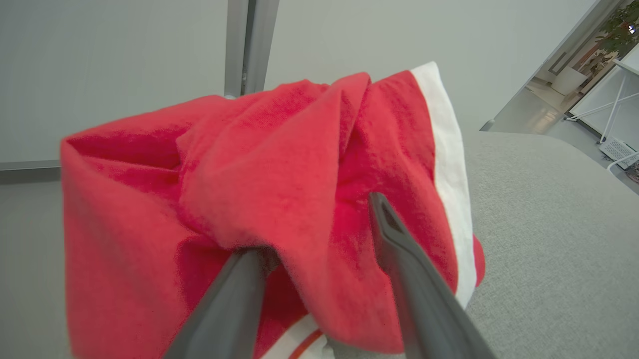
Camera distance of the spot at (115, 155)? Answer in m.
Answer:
0.107 m.
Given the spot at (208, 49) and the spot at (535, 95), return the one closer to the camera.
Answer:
The spot at (208, 49).
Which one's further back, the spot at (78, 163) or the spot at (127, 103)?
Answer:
The spot at (127, 103).
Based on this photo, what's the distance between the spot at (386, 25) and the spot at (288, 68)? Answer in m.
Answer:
0.228 m.
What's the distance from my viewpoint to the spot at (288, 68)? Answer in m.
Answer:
0.511 m.
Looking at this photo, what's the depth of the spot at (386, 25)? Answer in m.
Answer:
0.513 m.
